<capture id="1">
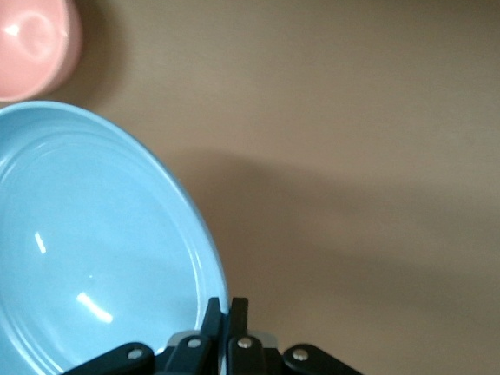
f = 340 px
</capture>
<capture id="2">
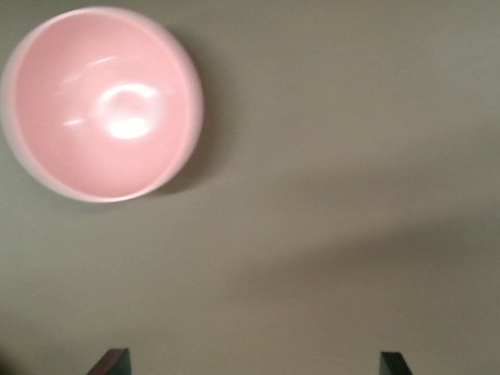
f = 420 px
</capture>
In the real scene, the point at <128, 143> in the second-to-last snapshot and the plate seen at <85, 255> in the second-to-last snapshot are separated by 9.1 cm, point to point.
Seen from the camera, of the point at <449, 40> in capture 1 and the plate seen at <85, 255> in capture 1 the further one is the point at <449, 40> in capture 1.
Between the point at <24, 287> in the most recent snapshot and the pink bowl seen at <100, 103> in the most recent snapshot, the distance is 17.8 cm.
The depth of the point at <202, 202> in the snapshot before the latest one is 35.5 cm.
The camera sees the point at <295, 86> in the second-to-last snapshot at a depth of 32.5 cm.
